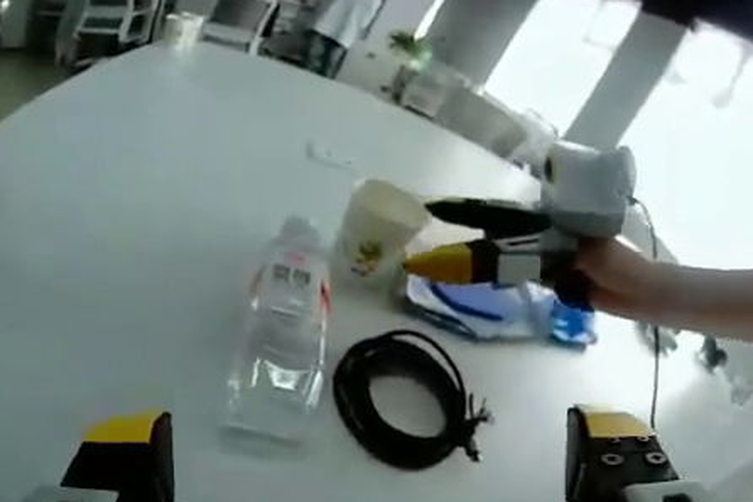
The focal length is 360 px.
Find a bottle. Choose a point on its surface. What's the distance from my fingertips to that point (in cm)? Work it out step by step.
Where the fingertips would meet: at (352, 401), depth ≈ 12.4 cm
Bottle: at (277, 374), depth ≈ 19.6 cm
Ahead = object depth − fingertip depth = 19.6 − 12.4 = 7.2 cm
Right of the fingertips ≈ -4.4 cm
Down from the fingertips ≈ 1.4 cm
Distance = √(ahead² + right² + down²) = √(7.2² + (-4.4)² + 1.4²) = 8.6 cm
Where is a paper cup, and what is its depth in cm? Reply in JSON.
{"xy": [363, 239], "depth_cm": 29.8}
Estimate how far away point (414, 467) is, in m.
0.213
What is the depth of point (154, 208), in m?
0.286
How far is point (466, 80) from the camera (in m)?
2.880
